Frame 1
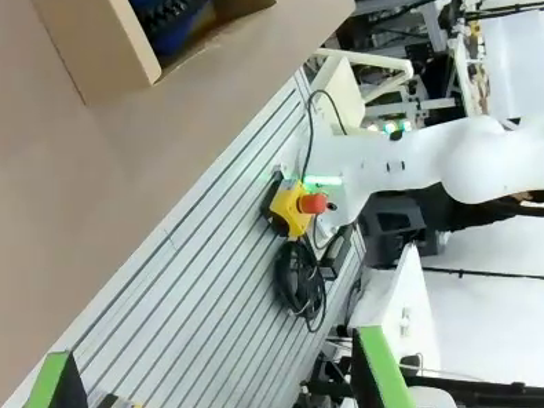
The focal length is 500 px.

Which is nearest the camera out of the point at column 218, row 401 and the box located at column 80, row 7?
the box located at column 80, row 7

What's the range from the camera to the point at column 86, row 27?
0.36 metres

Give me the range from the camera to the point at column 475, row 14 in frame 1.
2.62 metres

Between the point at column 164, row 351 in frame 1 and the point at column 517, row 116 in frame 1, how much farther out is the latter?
1.66 metres

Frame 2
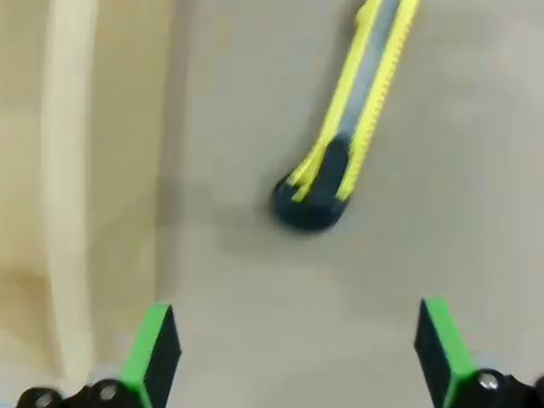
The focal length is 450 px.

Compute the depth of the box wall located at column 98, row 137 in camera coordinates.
0.16 metres

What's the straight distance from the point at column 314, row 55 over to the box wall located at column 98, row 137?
0.11 metres

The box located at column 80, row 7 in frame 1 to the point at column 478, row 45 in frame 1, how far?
2.74 metres

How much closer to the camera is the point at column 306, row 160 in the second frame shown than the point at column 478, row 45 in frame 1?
2.40 metres

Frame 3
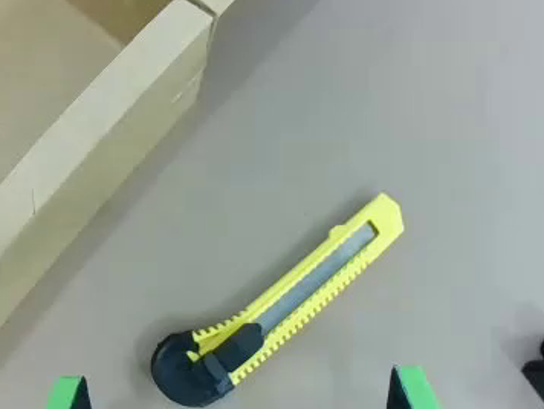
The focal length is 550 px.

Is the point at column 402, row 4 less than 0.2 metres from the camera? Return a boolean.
false

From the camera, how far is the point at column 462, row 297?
0.29 metres

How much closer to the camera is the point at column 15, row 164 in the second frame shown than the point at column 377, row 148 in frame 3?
0.04 metres

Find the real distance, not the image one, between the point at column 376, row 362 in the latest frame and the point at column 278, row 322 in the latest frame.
0.06 metres

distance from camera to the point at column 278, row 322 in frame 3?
0.26 metres

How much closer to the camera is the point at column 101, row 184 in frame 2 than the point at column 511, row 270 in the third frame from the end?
2.81 metres

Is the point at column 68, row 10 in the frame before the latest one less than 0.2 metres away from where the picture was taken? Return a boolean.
true

